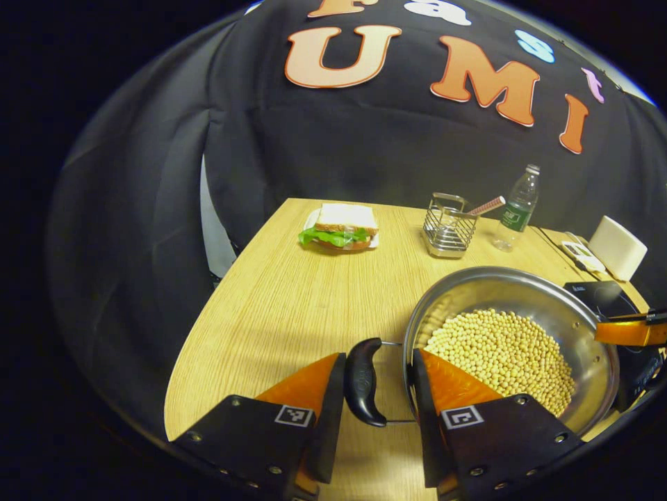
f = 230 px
the spot at pixel <508, 320> distance from lens	20.4 centimeters
the sandwich at <341, 226> camera distance	36.0 centimeters
distance camera to the spot at pixel <351, 179>	64.6 centimeters
depth of the spot at pixel <272, 104>	50.9 centimeters
the spot at pixel <324, 270> observed depth	33.4 centimeters
the spot at pixel <478, 139>-the spot at pixel <283, 261> closer to camera	The spot at pixel <283, 261>
the spot at pixel <187, 220> depth value	50.2 centimeters
